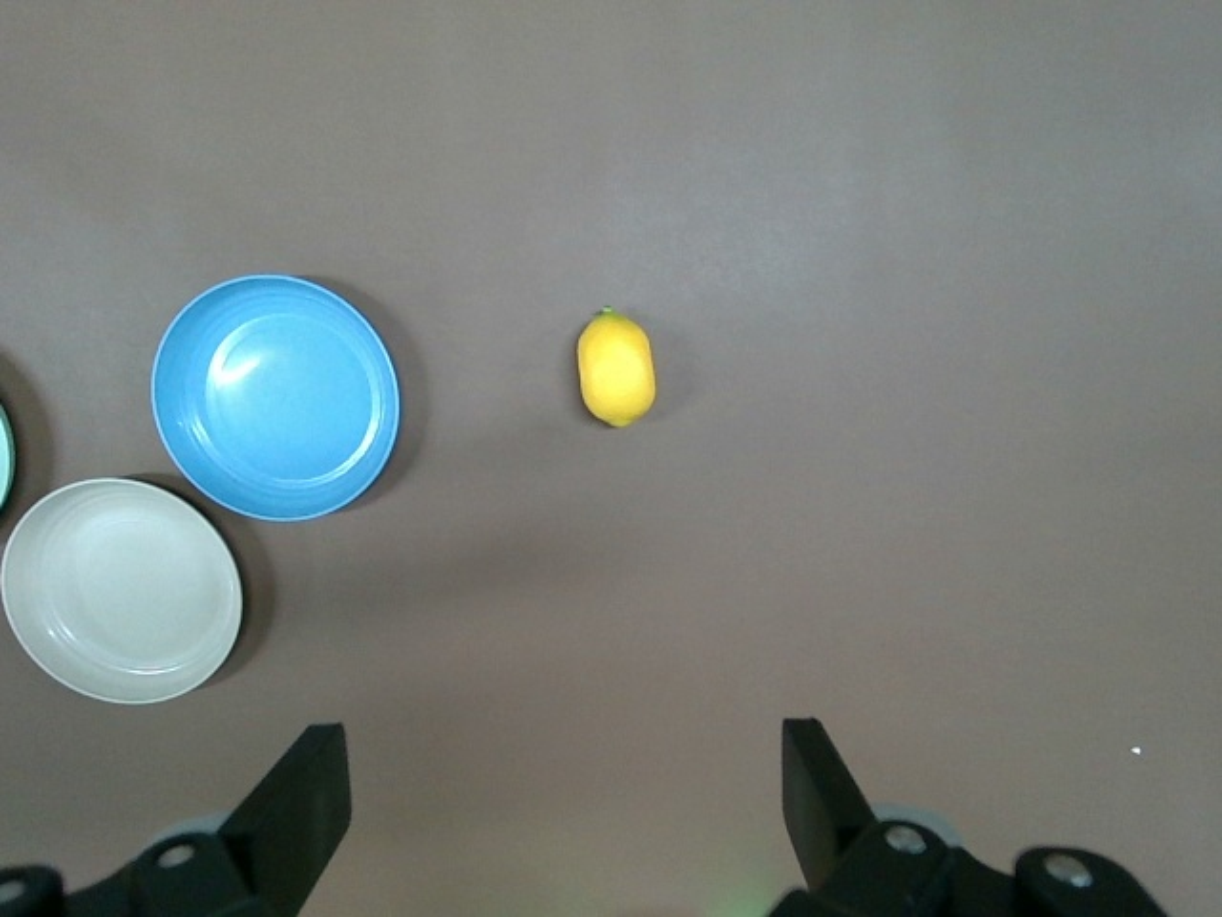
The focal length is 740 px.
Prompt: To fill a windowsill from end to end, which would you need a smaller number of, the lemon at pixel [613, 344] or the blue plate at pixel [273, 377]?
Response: the blue plate

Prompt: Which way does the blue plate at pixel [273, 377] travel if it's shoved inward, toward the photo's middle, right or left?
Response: right

